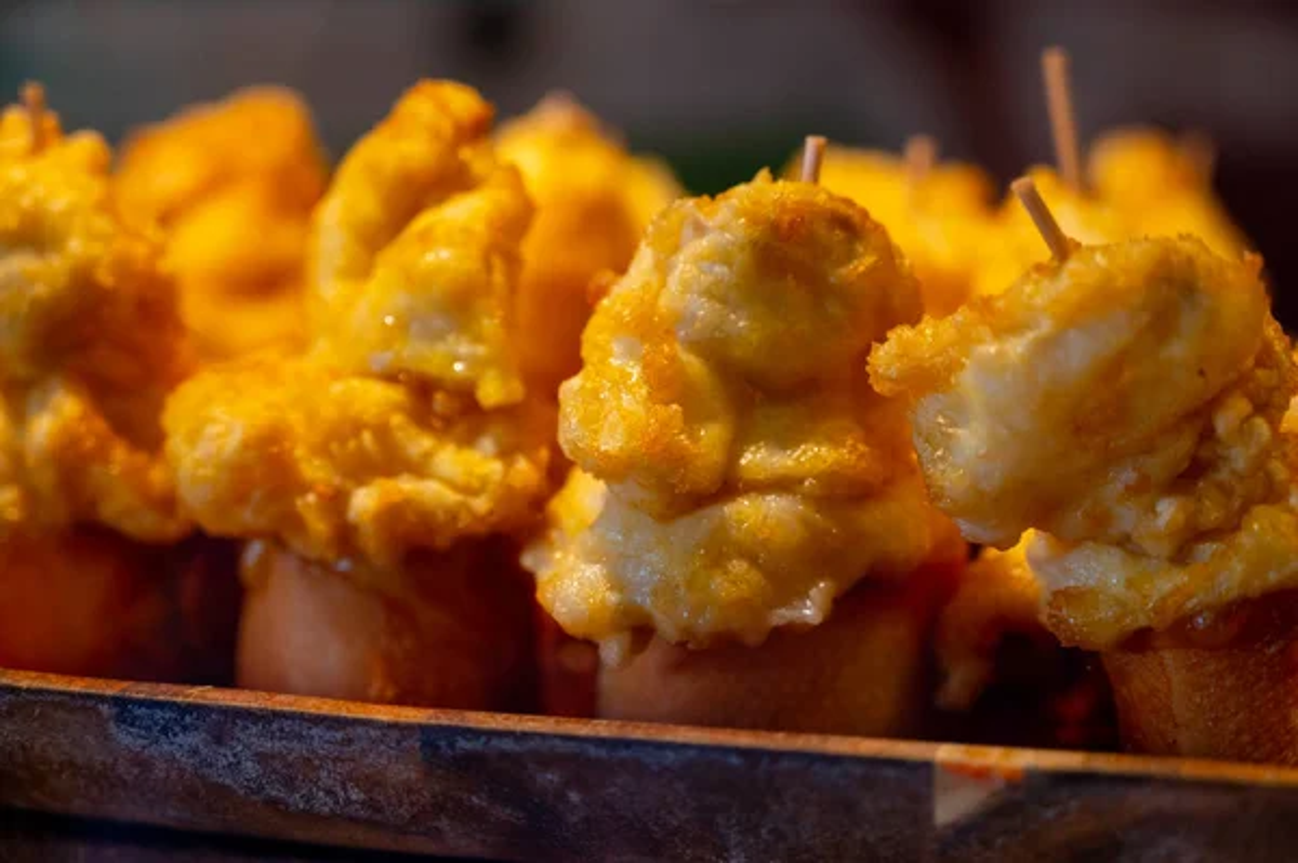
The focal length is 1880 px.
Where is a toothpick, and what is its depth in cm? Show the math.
Location: (1063, 115)
Endpoints: (1052, 48), (1076, 191)
Apparent size = √((1076 − 1052)² + (191 − 48)²) = 145 px
Actual size ≈ 2.4 cm
Depth = focal length × actual size ÷ apparent size = 1880 × 2.4 ÷ 145 = 31.1 cm
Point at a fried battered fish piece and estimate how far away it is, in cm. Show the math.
Location: (734, 427)
Endpoints: (665, 639), (816, 189)
Apparent size = √((816 − 665)² + (639 − 189)²) = 475 px
Actual size ≈ 6.6 cm
Depth = focal length × actual size ÷ apparent size = 1880 × 6.6 ÷ 475 = 26.1 cm
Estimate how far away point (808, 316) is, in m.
0.261
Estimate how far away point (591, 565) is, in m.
0.267
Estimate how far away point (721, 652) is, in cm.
26.9
